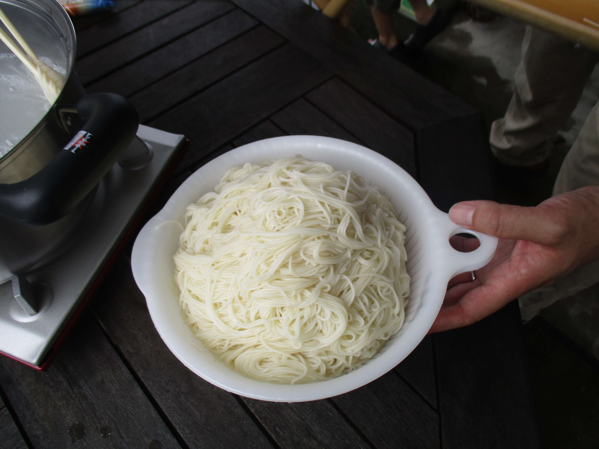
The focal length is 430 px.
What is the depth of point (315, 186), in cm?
38.4
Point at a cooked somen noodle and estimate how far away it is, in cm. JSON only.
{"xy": [293, 270], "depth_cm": 35.7}
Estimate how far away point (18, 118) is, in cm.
34.8
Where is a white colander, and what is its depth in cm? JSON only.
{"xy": [418, 264], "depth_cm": 38.9}
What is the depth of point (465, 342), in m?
0.406
